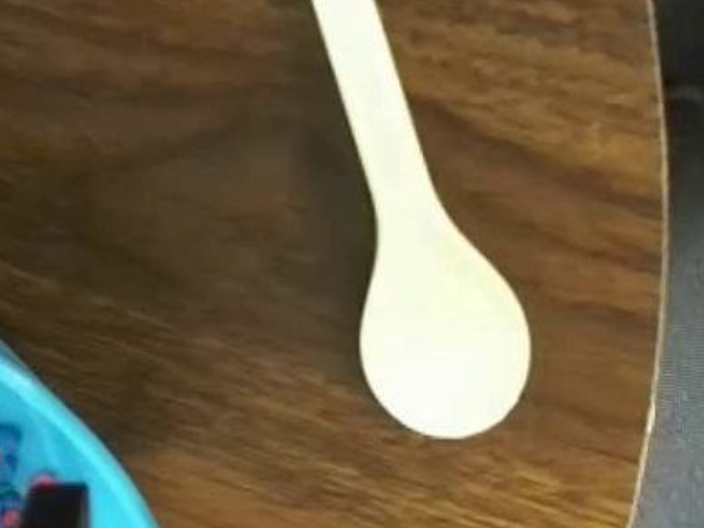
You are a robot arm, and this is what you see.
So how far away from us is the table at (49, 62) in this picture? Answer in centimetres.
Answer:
27.0
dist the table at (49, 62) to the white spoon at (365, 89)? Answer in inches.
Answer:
2.5
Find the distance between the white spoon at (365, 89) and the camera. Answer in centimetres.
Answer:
27.7
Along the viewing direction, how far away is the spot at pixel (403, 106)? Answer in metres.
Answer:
0.279
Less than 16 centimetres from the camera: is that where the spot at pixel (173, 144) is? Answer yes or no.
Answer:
no
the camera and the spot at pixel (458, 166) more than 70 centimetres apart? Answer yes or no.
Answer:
no
